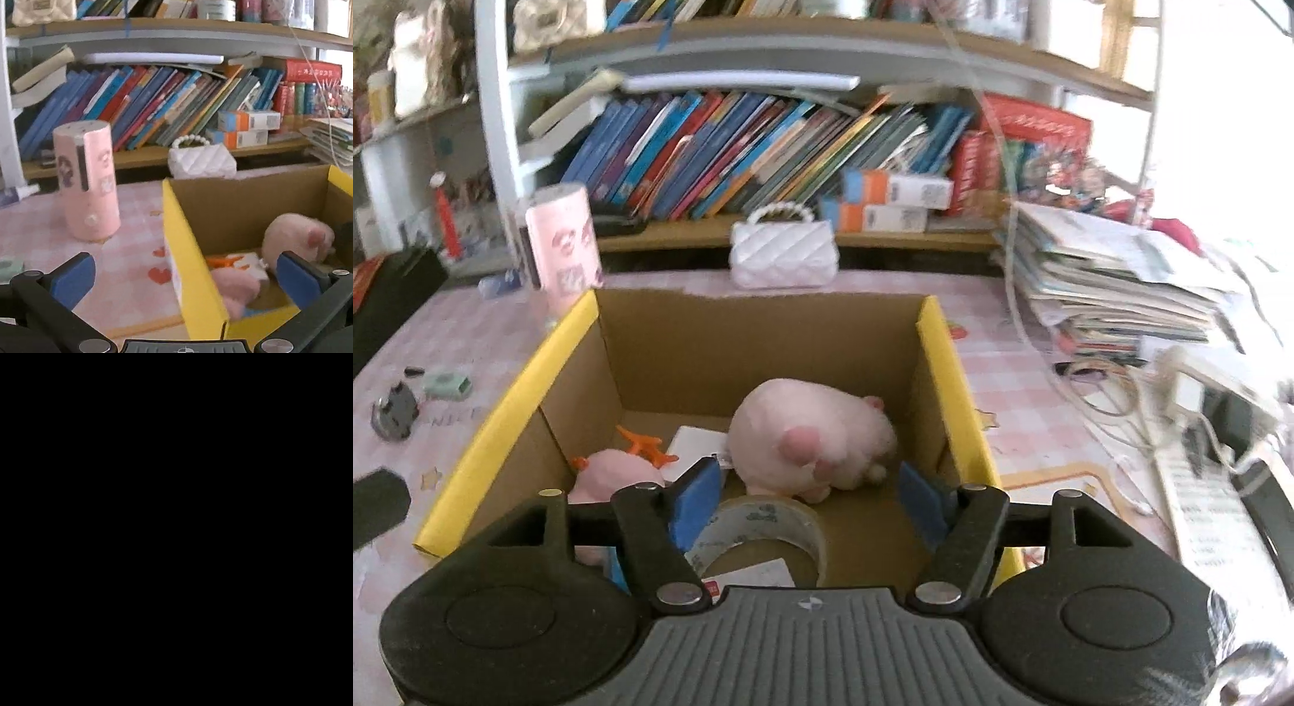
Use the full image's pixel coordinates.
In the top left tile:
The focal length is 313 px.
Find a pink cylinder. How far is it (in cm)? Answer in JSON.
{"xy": [88, 180], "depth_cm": 39.4}
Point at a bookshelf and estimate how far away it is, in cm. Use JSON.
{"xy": [186, 35], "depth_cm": 66.7}
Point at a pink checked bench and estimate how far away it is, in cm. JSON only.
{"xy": [18, 227], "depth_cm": 45.9}
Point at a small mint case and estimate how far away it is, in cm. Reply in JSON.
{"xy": [0, 266], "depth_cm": 33.8}
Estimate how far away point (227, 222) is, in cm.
38.5
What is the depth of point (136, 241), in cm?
43.9
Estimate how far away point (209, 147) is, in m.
0.632
